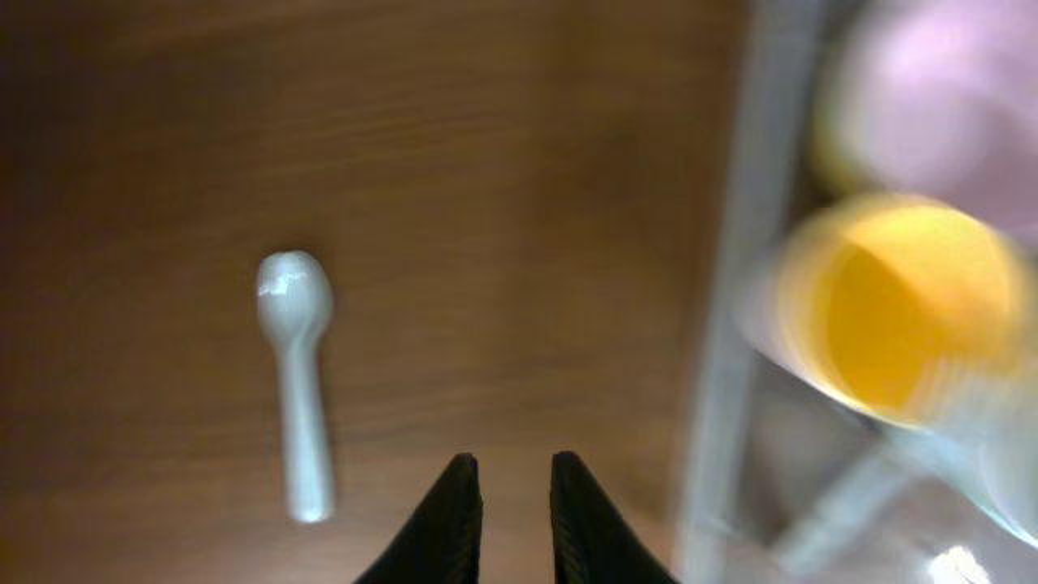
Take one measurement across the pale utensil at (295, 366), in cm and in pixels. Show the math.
True size ~ 16.4 cm
Endpoints: (294, 252), (297, 519)
Size in pixels = sqrt((297 - 294)**2 + (519 - 252)**2) = 267 px
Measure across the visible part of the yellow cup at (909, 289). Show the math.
True size ~ 8.0 cm
Endpoints: (861, 411), (943, 206)
Size in pixels = sqrt((943 - 861)**2 + (411 - 206)**2) = 221 px
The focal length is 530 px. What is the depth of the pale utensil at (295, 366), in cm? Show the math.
Depth = focal length * true size / size in pixels = 530 * 16.4 / 267 = 32.6 cm
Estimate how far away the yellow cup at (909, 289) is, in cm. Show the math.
Depth = focal length * true size / size in pixels = 530 * 8.0 / 221 = 19.2 cm
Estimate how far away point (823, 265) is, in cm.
19.9
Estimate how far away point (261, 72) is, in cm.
33.0
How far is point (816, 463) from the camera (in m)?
0.283
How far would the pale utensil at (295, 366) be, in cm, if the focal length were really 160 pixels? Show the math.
Depth = focal length * true size / size in pixels = 160 * 16.4 / 267 = 9.8 cm
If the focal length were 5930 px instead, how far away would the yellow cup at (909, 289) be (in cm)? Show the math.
Depth = focal length * true size / size in pixels = 5930 * 8.0 / 221 = 214.7 cm
